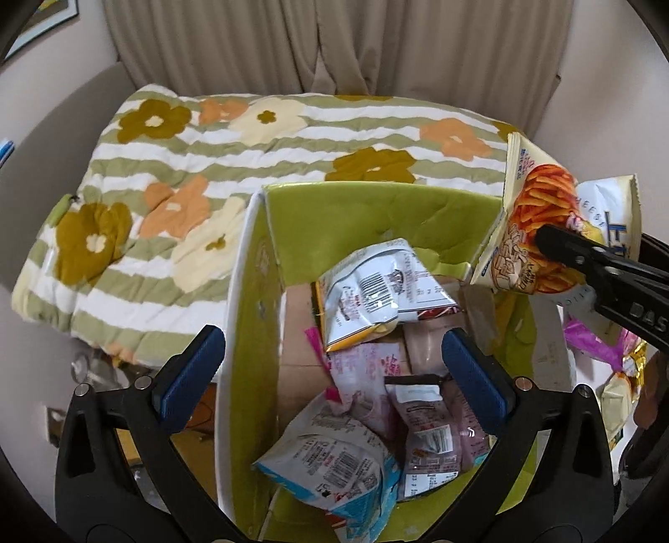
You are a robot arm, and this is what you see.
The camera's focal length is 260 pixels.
### Less than 80 cm between the lens and point 175,343?
(1) No
(2) Yes
2

### Less than 40 cm between the lens and point 251,385?
(1) No
(2) Yes
2

### Less than 40 cm between the lens and point 167,254?
(1) Yes
(2) No
2

